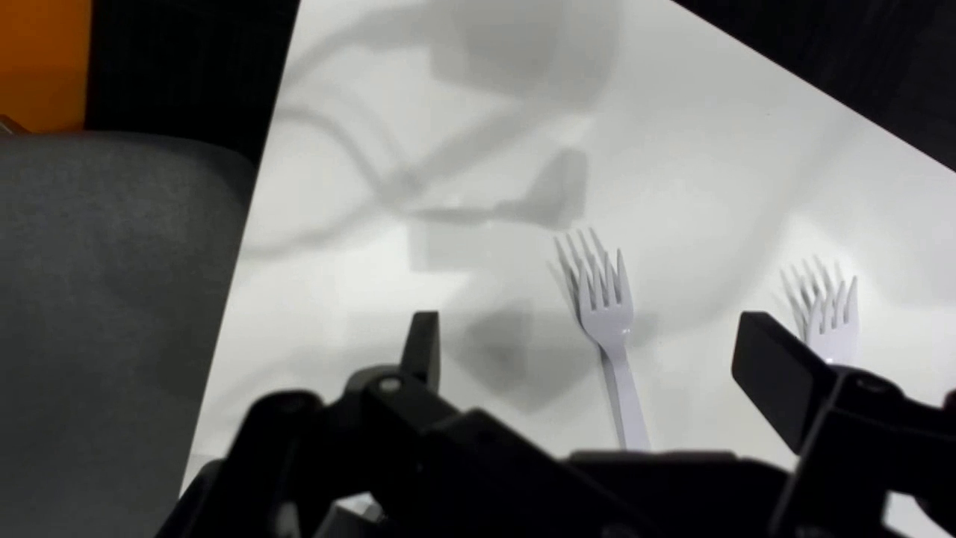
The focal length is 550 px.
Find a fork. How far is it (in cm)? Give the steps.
Location: (824, 303)
Edges: (794, 314), (857, 310)
Apparent span = √((857 - 794)² + (314 - 310)²) = 63 px
True span ≈ 3.0 cm
Depth = focal length · true span / apparent span = 550 · 3.0 / 63 = 26.2 cm
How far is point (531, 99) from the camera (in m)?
0.234
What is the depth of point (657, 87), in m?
0.233
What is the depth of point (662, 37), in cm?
22.7
